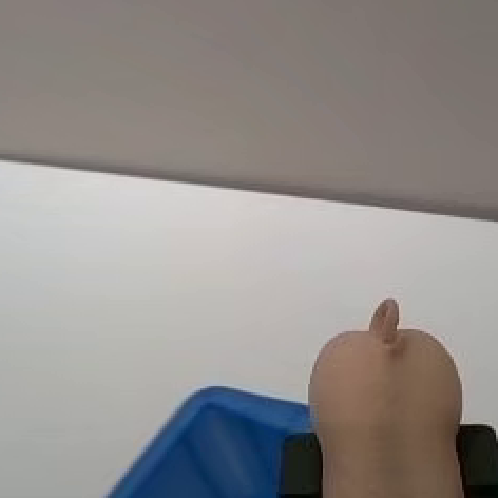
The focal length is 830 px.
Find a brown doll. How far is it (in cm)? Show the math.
Position in the image: (385, 391)
Edge pixels: (324, 470), (456, 460)
Size in pixels = √((456 − 324)² + (470 − 460)²) = 132 px
Real size ≈ 2.6 cm
Depth = focal length × real size / size in pixels = 830 × 2.6 / 132 = 16.3 cm
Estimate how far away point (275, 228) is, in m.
0.571
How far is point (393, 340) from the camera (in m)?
0.170
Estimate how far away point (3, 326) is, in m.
0.558
